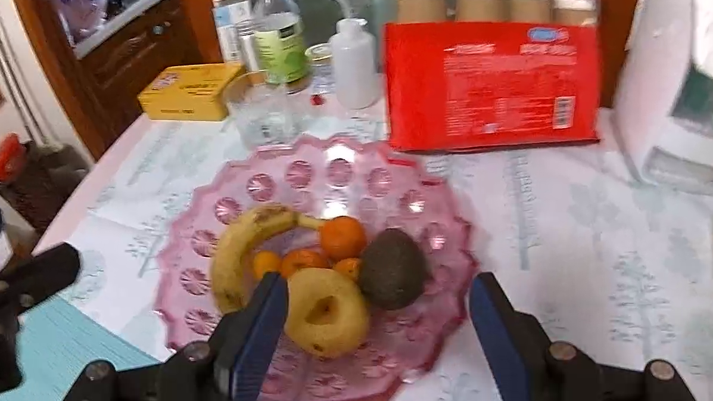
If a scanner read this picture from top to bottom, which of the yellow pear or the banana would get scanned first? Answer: the banana
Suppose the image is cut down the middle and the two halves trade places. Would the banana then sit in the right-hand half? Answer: yes
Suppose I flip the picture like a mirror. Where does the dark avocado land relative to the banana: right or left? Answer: left
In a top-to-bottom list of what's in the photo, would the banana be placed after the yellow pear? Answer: no
